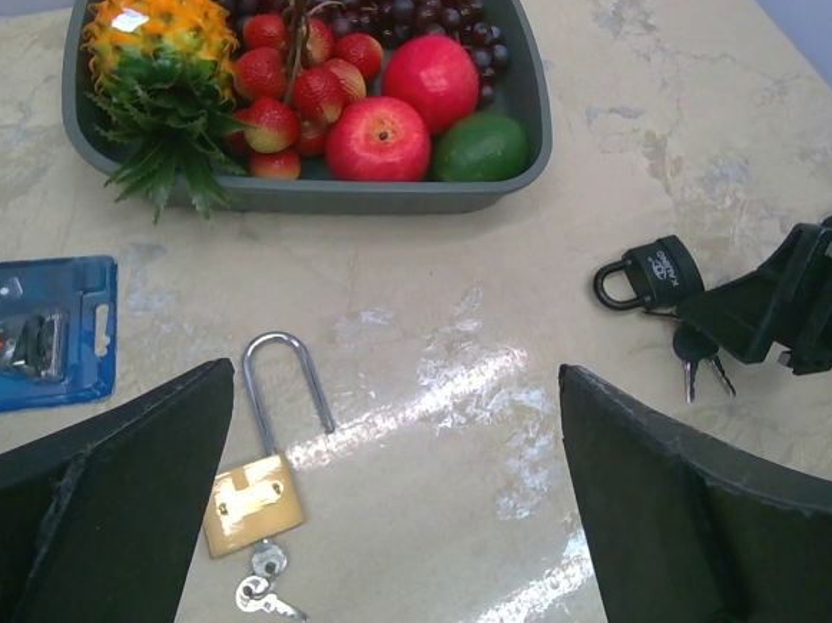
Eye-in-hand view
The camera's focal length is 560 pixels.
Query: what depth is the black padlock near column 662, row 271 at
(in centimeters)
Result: Roughly 45.5 cm from the viewpoint.
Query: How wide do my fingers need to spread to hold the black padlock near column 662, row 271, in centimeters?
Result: Close to 5.2 cm.
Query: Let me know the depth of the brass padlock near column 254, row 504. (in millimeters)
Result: Maybe 338 mm.
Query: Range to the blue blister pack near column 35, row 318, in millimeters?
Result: It's about 358 mm away.
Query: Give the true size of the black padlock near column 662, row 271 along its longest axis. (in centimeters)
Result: 8.6 cm.
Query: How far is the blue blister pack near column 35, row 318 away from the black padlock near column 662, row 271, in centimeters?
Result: About 45.8 cm.
